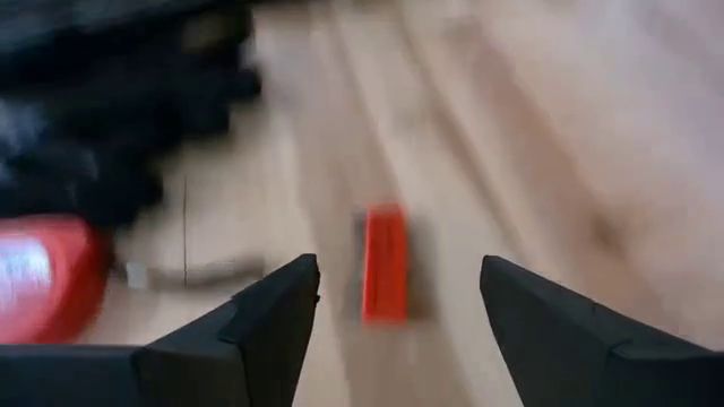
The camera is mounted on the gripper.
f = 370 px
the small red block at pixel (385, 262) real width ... 19 mm
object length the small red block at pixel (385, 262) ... 54 mm
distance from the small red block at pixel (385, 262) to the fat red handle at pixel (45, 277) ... 142 mm
